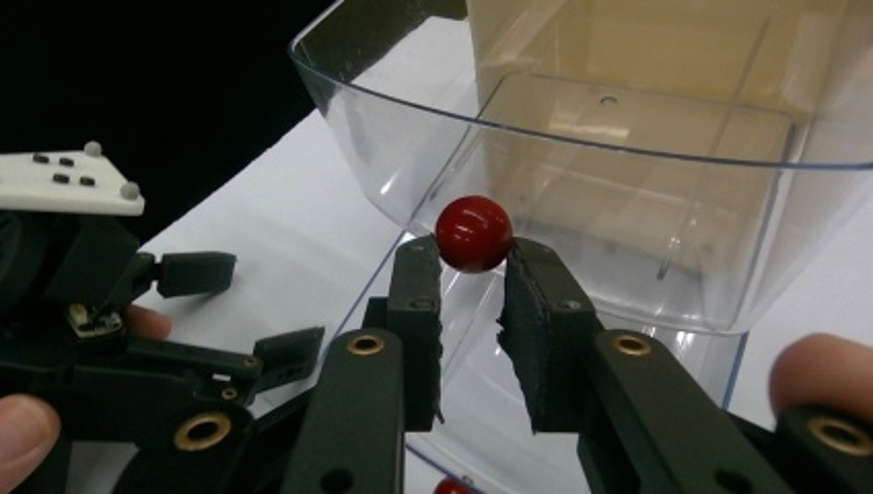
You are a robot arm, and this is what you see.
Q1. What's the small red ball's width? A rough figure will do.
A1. 18 mm.

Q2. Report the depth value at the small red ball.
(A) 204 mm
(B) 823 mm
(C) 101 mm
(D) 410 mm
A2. (C)

